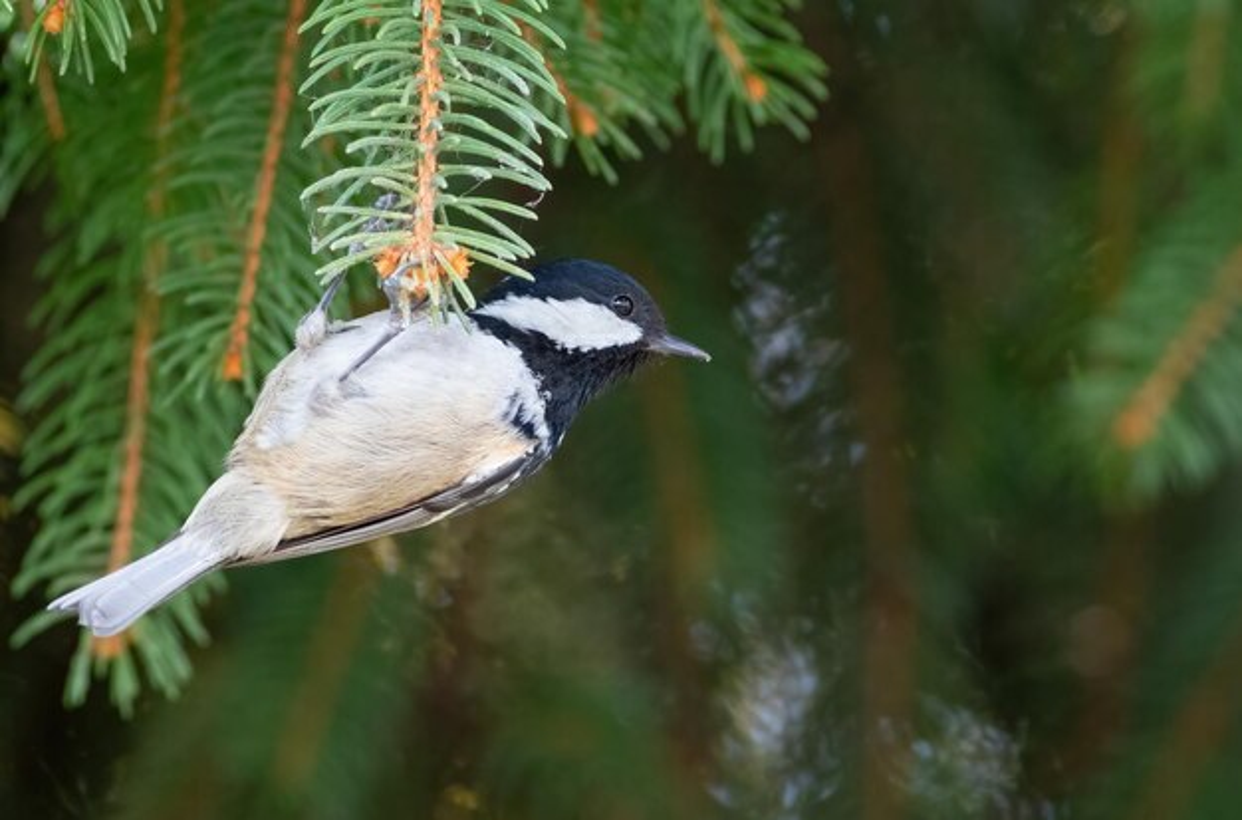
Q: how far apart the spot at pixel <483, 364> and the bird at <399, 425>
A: About 0.6 inches.
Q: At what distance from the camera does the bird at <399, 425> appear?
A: About 16.6 inches.
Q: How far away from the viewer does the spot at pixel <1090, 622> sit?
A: About 19.1 inches.
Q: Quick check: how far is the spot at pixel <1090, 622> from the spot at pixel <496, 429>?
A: About 4.7 inches.
